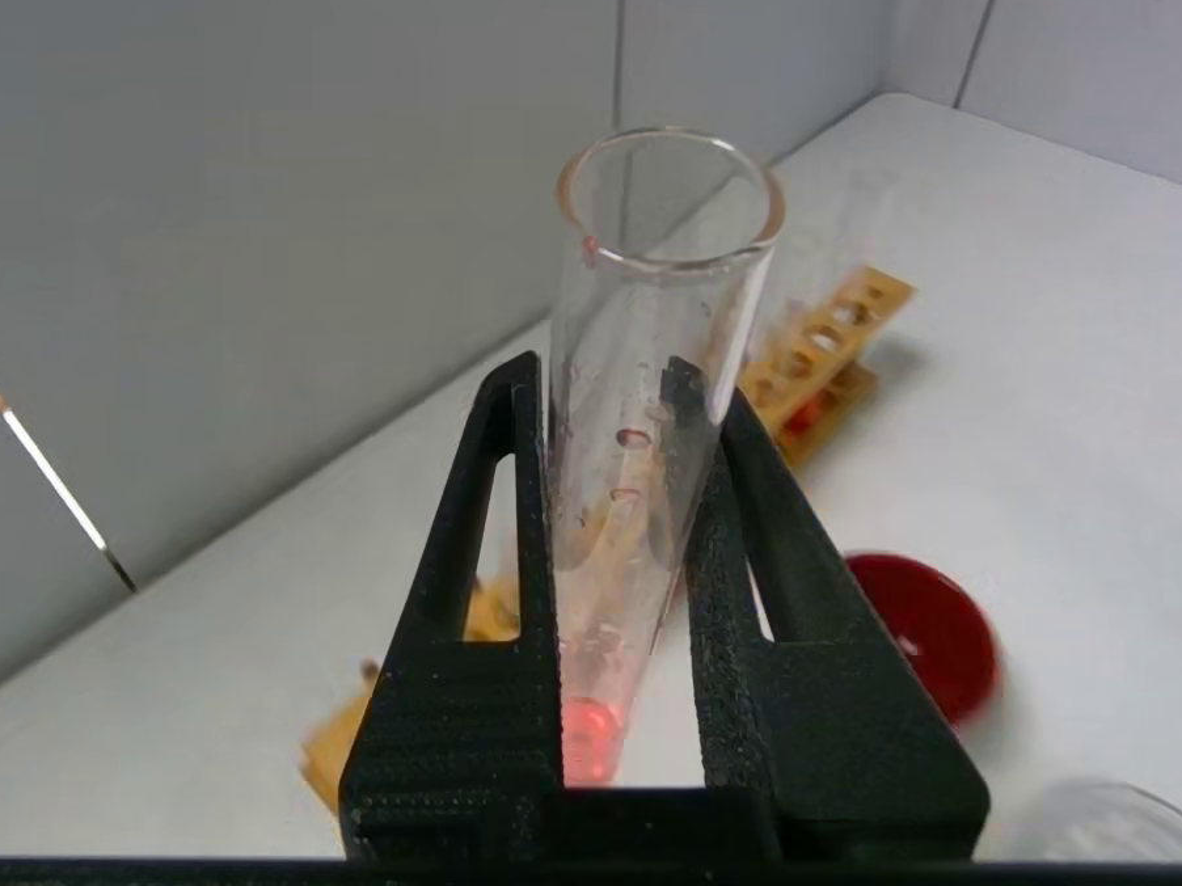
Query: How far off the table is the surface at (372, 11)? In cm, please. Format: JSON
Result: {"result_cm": 25.3}
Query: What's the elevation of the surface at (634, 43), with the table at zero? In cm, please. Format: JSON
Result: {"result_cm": 17.3}
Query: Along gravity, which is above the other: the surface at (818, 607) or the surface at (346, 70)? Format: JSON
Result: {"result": "surface at (818, 607)"}
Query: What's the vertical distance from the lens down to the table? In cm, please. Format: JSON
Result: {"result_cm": 41.3}
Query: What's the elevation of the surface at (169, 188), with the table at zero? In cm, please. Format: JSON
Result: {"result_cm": 21.3}
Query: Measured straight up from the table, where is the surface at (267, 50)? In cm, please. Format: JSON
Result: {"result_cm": 25.3}
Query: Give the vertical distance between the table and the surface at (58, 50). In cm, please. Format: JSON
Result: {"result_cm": 28.3}
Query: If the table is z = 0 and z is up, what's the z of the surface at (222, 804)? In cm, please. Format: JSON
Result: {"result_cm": 0.0}
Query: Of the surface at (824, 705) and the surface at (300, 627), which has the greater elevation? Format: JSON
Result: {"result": "surface at (824, 705)"}
